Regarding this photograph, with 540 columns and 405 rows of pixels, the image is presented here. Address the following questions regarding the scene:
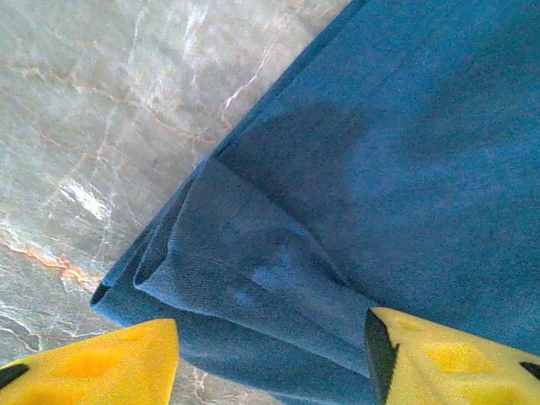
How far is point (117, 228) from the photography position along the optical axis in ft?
0.425

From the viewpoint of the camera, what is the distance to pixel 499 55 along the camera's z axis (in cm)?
12.5

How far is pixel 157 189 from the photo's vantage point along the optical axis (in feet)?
0.416

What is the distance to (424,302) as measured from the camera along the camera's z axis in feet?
0.511

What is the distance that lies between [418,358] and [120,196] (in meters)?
0.110

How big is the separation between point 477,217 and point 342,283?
6.7 centimetres

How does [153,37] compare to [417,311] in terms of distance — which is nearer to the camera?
[153,37]

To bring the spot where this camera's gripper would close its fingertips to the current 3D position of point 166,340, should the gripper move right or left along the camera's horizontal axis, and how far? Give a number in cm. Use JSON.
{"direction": "left", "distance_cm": 2.7}

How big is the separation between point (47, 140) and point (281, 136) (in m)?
0.084

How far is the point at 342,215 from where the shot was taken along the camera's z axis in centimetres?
13.8

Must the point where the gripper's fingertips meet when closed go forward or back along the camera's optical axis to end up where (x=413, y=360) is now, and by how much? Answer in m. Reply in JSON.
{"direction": "back", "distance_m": 0.028}

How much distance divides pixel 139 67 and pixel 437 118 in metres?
0.113

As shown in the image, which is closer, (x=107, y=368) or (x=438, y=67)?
(x=107, y=368)

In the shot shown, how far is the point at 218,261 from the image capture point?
0.384 ft

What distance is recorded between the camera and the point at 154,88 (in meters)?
0.116

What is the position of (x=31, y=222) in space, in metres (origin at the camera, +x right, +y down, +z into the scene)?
(-0.089, 0.007, 0.125)

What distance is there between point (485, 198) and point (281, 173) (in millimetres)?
91

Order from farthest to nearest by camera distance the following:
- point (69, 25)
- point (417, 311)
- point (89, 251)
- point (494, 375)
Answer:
1. point (417, 311)
2. point (89, 251)
3. point (69, 25)
4. point (494, 375)

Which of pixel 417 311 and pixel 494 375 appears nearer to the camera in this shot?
pixel 494 375

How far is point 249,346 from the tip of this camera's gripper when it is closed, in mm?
54

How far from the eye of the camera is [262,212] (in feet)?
0.402

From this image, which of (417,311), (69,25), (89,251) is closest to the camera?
(69,25)

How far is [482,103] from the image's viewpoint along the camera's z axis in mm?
130

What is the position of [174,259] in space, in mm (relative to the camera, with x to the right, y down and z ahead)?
(-30, 18, 109)

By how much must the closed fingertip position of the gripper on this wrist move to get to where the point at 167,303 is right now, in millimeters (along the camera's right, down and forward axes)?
(-35, -1, 19)

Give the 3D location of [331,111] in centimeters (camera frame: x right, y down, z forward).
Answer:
(2.5, -3.5, 12.5)

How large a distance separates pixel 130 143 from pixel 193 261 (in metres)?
0.049
